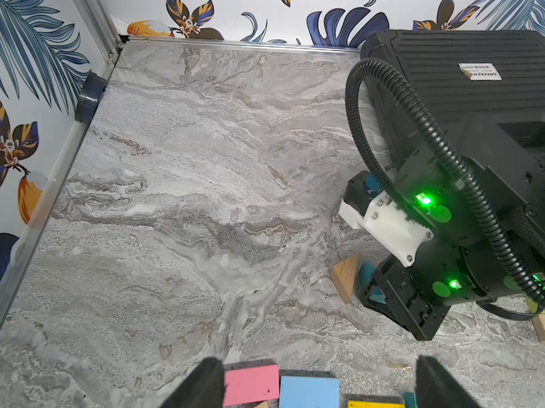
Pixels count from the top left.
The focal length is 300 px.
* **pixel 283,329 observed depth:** 34 centimeters
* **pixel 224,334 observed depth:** 34 centimeters
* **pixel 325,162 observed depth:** 46 centimeters
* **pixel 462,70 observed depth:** 45 centimeters
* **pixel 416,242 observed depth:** 24 centimeters
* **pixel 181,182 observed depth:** 45 centimeters
